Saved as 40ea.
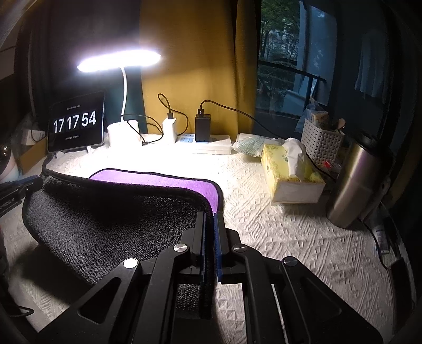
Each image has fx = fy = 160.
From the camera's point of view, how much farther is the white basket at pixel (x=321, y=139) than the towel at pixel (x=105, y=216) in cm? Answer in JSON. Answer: {"answer_cm": 18.1}
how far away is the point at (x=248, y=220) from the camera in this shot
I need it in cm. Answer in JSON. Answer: {"answer_cm": 25.0}
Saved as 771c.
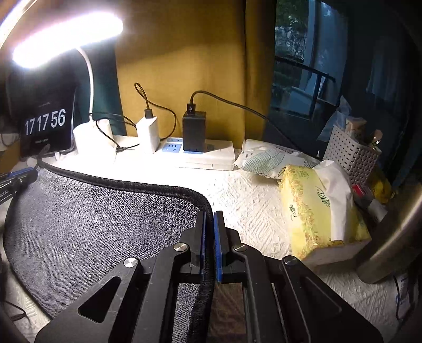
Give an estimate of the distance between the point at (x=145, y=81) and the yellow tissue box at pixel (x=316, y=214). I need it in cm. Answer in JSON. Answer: {"answer_cm": 34.9}
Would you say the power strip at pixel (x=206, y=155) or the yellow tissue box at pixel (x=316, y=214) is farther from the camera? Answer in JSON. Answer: {"answer": "power strip"}
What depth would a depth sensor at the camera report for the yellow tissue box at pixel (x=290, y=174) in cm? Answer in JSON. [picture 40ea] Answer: {"answer_cm": 22.4}
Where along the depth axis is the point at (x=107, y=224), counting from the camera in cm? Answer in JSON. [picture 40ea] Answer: {"answer_cm": 14.1}
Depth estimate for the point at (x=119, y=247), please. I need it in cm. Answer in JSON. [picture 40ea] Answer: {"answer_cm": 12.6}
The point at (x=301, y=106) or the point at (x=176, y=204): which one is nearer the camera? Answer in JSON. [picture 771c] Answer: {"answer": "point at (x=176, y=204)"}
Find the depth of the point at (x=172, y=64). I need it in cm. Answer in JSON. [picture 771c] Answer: {"answer_cm": 23.8}
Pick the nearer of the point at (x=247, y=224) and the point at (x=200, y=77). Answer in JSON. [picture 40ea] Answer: {"answer": "point at (x=247, y=224)"}
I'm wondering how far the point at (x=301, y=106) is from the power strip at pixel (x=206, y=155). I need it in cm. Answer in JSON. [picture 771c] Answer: {"answer_cm": 221.1}
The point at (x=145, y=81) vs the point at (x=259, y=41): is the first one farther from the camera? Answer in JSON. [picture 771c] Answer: {"answer": true}
